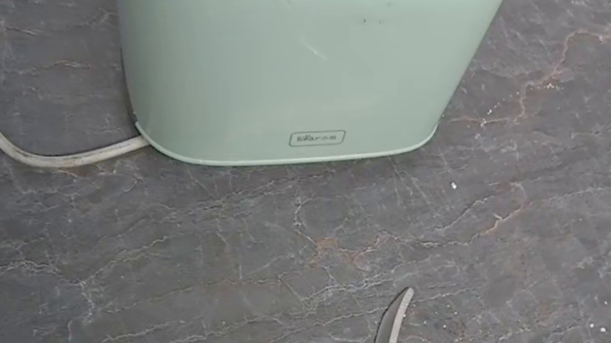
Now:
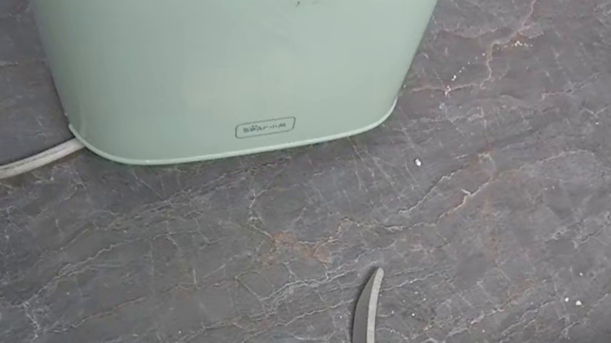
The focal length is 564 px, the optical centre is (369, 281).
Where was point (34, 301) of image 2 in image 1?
[91, 282]
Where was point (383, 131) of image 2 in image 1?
[422, 155]
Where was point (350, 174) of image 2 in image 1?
[389, 191]
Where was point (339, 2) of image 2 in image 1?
[400, 23]
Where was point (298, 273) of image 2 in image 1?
[337, 278]
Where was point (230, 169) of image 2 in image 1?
[278, 177]
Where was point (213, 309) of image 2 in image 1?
[256, 304]
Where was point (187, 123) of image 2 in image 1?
[247, 127]
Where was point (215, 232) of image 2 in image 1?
[262, 233]
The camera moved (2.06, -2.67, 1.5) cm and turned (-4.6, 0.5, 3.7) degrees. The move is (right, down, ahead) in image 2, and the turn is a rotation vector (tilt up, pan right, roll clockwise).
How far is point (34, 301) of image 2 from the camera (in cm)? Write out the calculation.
Same point in image 1: (91, 282)
Lens distortion: small
Corrected for the turn = (91, 282) rotated by (4.6, -0.5, -3.7) degrees = (84, 255)
Parallax in x = 84 − 34 = 50 px
Pixels from centre = 84 − 369 = -285 px
Depth = (focal length × move right − pixels from centre × move ahead) ÷ parallax = (564 × 2.06 − (-285) × 1.5) ÷ 50 = (1161.84 − (-427.5)) ÷ 50 = 1589.34 ÷ 50 = 31.8 cm
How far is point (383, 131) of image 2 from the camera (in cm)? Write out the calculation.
Same point in image 1: (422, 155)
Lens distortion: small, but non-square pixels can throw off triangulation
Depth ≈ 43.2 cm
